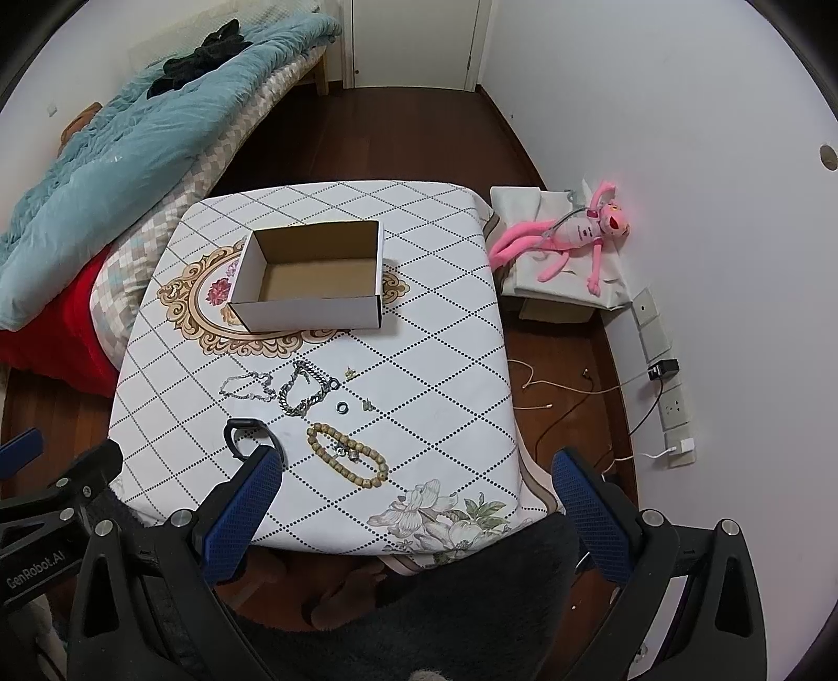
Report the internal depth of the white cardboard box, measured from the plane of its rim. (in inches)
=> 2.6 inches
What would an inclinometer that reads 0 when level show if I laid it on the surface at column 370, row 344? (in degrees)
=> 0°
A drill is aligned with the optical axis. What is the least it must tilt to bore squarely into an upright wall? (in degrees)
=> 63°
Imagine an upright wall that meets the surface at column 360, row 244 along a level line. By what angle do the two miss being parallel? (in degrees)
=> 4°
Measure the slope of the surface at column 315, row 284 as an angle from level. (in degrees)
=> 1°
